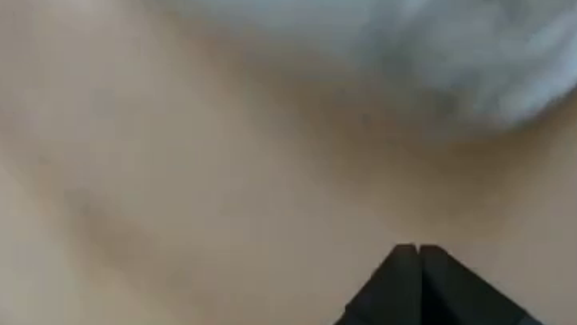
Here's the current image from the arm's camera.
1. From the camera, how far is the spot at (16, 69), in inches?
9.3 inches.
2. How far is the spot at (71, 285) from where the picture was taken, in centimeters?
17.6 centimeters.
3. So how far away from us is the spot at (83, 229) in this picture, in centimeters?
18.3 centimeters.
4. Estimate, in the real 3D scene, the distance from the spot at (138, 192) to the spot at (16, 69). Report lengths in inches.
3.9 inches.
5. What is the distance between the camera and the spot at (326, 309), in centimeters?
13.3 centimeters.
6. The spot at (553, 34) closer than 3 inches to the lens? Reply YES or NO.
NO.
